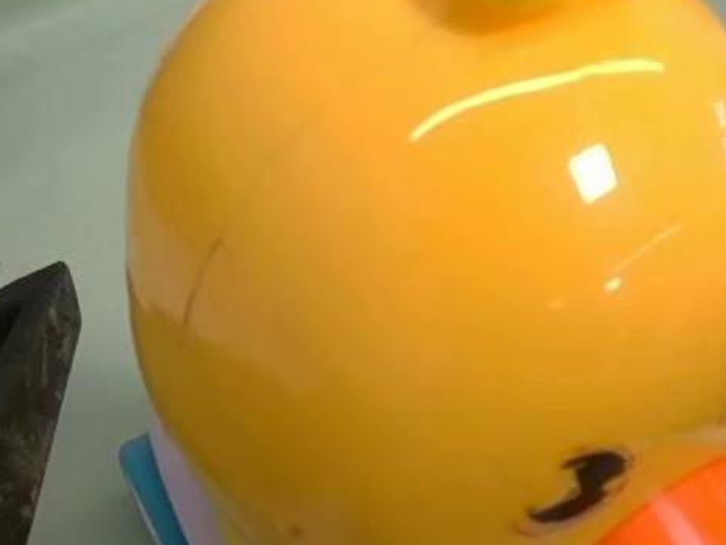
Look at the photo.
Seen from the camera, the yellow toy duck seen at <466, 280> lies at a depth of 0.058 m.
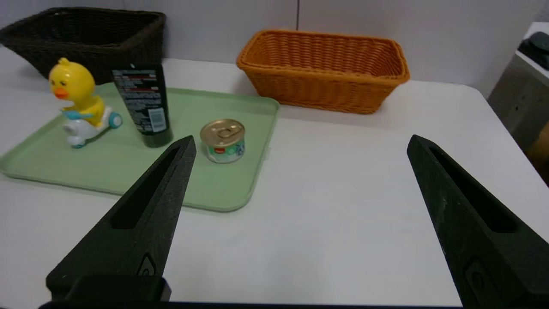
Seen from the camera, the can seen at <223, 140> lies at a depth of 0.395 m.
